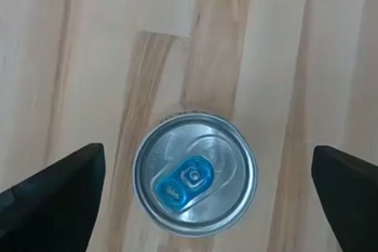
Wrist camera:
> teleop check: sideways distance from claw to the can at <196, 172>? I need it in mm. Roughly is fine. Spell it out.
Three millimetres left.
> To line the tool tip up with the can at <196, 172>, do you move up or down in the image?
Down.
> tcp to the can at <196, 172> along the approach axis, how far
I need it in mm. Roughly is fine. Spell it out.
Twenty-nine millimetres.
